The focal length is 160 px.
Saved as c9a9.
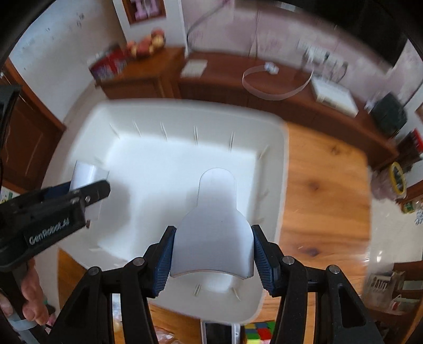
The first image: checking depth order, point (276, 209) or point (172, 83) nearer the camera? point (276, 209)
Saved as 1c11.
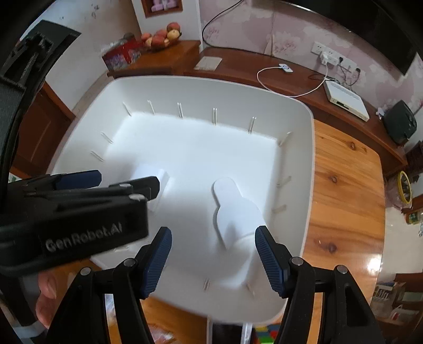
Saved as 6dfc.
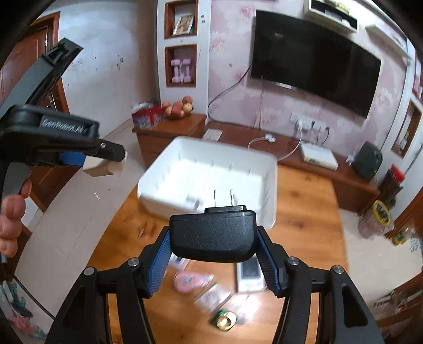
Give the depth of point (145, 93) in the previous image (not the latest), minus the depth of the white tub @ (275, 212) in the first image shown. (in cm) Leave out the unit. 4.7
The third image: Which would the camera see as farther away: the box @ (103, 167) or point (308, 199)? point (308, 199)
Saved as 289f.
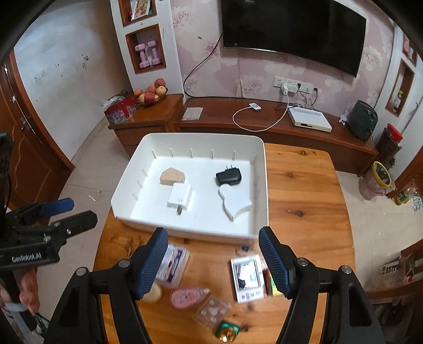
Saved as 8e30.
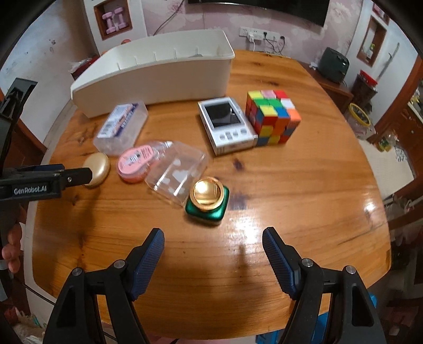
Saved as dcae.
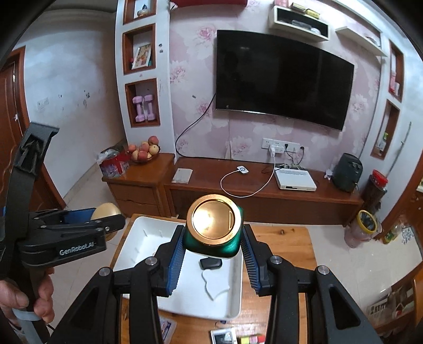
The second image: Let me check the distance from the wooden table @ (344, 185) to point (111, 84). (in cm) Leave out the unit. 42.4
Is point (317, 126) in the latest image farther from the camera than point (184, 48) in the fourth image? yes
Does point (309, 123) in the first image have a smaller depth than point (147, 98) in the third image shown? yes
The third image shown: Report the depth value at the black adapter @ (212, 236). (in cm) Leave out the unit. 10.4
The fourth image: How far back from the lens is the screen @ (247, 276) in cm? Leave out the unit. 26.0
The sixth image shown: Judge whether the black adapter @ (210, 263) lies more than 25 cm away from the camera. yes
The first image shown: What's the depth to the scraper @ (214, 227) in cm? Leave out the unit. 9.8
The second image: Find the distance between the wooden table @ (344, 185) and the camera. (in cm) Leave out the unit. 21.3
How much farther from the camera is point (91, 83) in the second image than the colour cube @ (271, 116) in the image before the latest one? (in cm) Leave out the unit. 107.7
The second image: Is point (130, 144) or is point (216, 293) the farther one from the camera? point (130, 144)
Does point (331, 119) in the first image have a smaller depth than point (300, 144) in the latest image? yes
